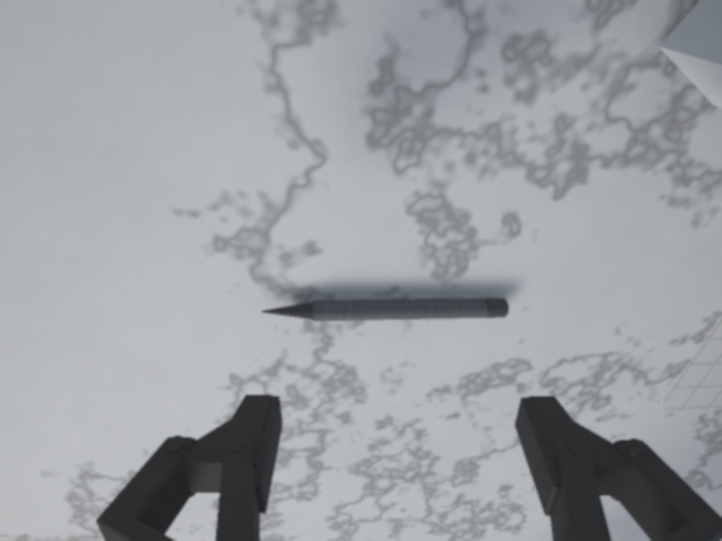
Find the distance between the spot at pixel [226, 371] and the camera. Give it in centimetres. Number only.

20.9

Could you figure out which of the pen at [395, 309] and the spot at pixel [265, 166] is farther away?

pen at [395, 309]

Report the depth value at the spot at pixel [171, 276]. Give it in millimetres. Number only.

178

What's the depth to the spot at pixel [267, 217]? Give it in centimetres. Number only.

17.0

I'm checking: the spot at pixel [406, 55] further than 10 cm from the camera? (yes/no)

Yes.

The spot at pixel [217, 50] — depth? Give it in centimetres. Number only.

13.7

